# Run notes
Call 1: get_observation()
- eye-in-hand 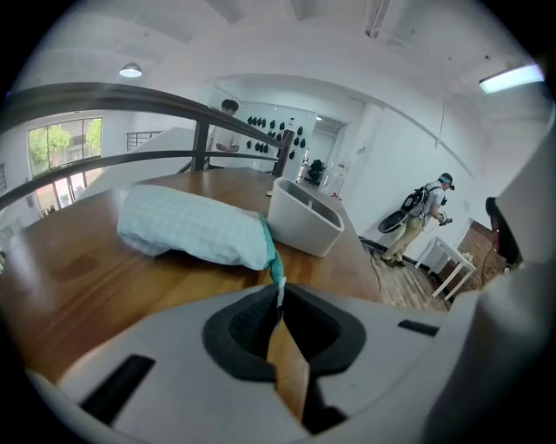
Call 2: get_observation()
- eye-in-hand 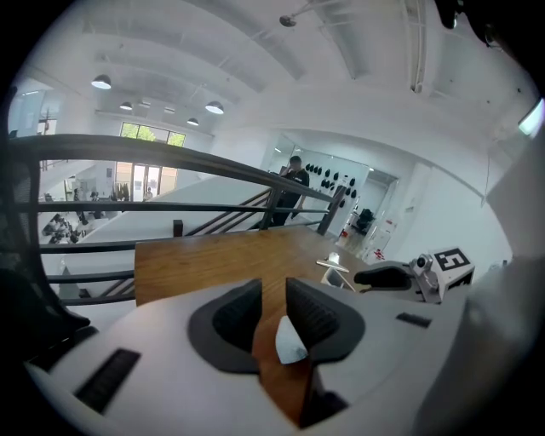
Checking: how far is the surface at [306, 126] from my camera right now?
I'd estimate 89.9 inches.
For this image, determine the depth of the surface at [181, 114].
150.5 inches from the camera.
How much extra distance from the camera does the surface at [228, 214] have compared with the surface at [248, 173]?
I'd say 68.7 inches.
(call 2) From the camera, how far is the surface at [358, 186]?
About 129.8 inches.
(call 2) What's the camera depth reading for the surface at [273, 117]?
Close to 112.2 inches.
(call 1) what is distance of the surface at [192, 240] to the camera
Approximately 4.7 inches.
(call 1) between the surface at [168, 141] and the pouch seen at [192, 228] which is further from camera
I think the surface at [168, 141].
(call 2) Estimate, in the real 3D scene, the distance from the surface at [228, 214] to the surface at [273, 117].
My estimate is 106.1 inches.
